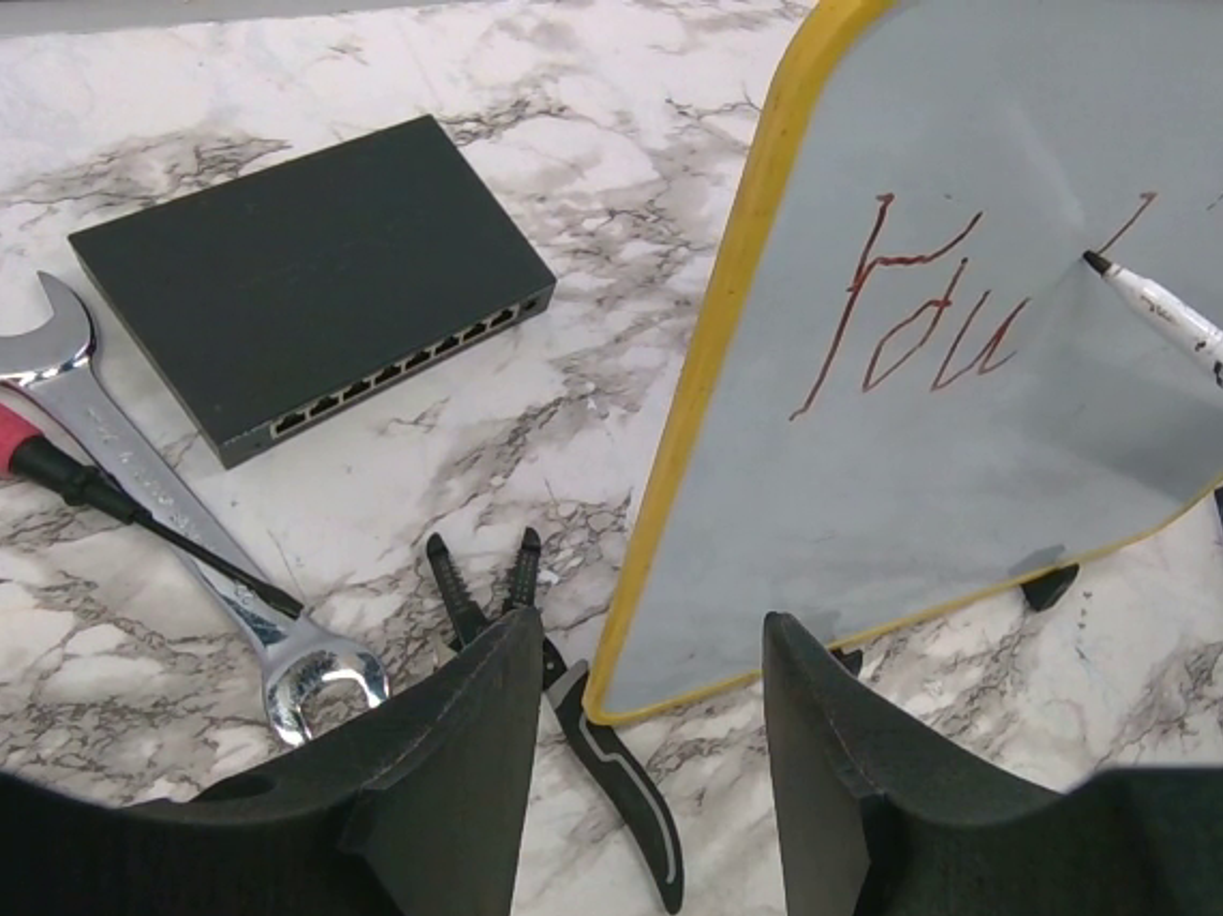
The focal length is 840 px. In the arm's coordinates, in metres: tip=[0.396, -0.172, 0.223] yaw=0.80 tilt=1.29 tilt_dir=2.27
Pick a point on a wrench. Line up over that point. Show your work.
Wrench: at (50, 363)
Spot straight below the gripper: (496, 767)
Error right in the picture ≈ -0.180 m
Error up in the picture ≈ 0.136 m
Picture right, in the arm's axes = (cos(yaw), sin(yaw)) = (cos(0.80), sin(0.80)) = (0.697, 0.717)
Picture up, in the arm's axes = (-sin(yaw), cos(yaw)) = (-0.717, 0.697)
Move = error right * picture right + error up * picture up = -0.180 * (0.697, 0.717) + 0.136 * (-0.717, 0.697) = (-0.223, -0.034) m
Goal = tip + move = (0.396, -0.172) + (-0.223, -0.034) = (0.173, -0.206) m
Length of the move = sqrt((-0.223)^2 + (-0.034)^2) = 0.226 m
Already lined up (within 0.02 m)? 0.226 >= 0.02, so no
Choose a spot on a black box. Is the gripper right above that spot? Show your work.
Black box: at (292, 288)
Spot straight below the gripper: (496, 767)
Error right in the picture ≈ -0.102 m
Error up in the picture ≈ 0.178 m
Picture right, in the arm's axes = (cos(yaw), sin(yaw)) = (cos(0.80), sin(0.80)) = (0.697, 0.717)
Picture up, in the arm's axes = (-sin(yaw), cos(yaw)) = (-0.717, 0.697)
Move = error right * picture right + error up * picture up = -0.102 * (0.697, 0.717) + 0.178 * (-0.717, 0.697) = (-0.199, 0.051) m
Goal = tip + move = (0.396, -0.172) + (-0.199, 0.051) = (0.197, -0.121) m
Length of the move = sqrt((-0.199)^2 + 0.051^2) = 0.205 m
Lined up (within 0.02 m)? 0.205 >= 0.02, so no
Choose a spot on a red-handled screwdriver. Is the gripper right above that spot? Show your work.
Red-handled screwdriver: at (26, 451)
Spot straight below the gripper: (496, 767)
Error right in the picture ≈ -0.174 m
Error up in the picture ≈ 0.096 m
Picture right, in the arm's axes = (cos(yaw), sin(yaw)) = (cos(0.80), sin(0.80)) = (0.697, 0.717)
Picture up, in the arm's axes = (-sin(yaw), cos(yaw)) = (-0.717, 0.697)
Move = error right * picture right + error up * picture up = -0.174 * (0.697, 0.717) + 0.096 * (-0.717, 0.697) = (-0.190, -0.058) m
Goal = tip + move = (0.396, -0.172) + (-0.190, -0.058) = (0.206, -0.230) m
Length of the move = sqrt((-0.190)^2 + (-0.058)^2) = 0.199 m
Lined up (within 0.02 m)? 0.199 >= 0.02, so no
